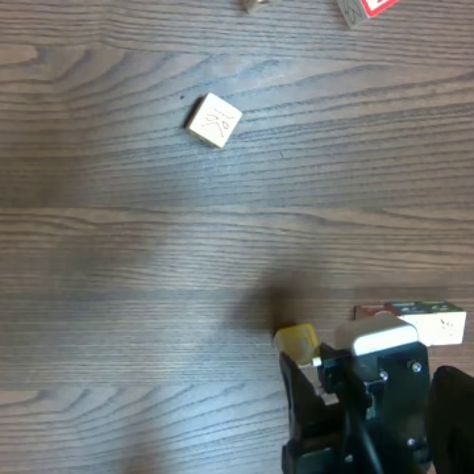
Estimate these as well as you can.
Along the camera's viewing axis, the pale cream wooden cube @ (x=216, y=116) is 31.5 cm out.
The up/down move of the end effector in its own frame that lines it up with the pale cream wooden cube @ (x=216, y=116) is 1.4 cm up.
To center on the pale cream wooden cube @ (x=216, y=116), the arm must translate right.
